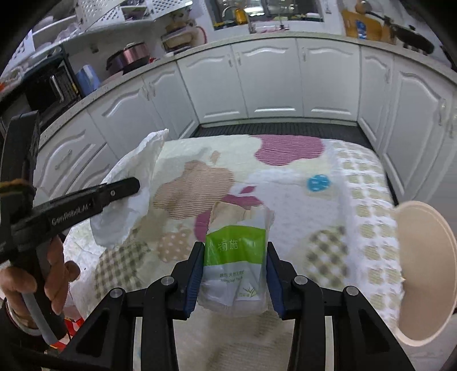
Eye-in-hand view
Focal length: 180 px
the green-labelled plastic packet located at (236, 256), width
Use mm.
38 millimetres
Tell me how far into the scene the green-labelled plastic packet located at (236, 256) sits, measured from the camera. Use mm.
99 millimetres
